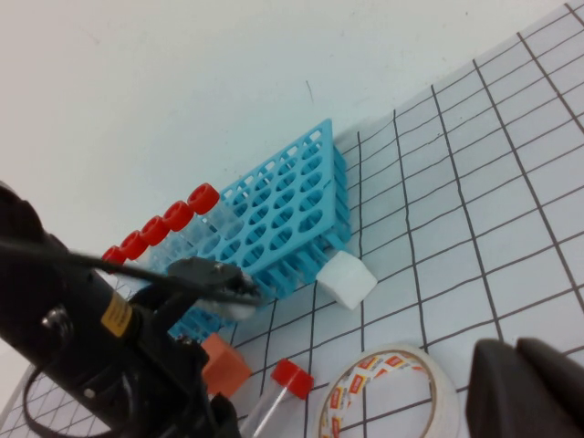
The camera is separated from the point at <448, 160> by 0.44 meters.
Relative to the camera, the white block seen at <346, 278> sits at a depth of 0.38 meters.
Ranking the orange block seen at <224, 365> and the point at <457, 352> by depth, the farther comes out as the orange block seen at <224, 365>.
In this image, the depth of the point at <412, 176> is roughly 0.46 meters.
